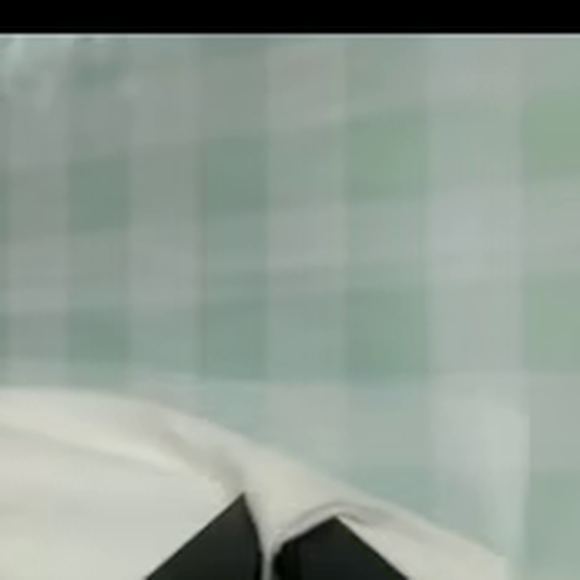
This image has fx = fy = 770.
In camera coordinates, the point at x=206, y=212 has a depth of 39 cm.
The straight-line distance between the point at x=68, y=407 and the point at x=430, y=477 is 19 cm.
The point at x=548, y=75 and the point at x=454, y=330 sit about 11 cm from each other.
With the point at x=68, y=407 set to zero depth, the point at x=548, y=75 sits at -7 cm.
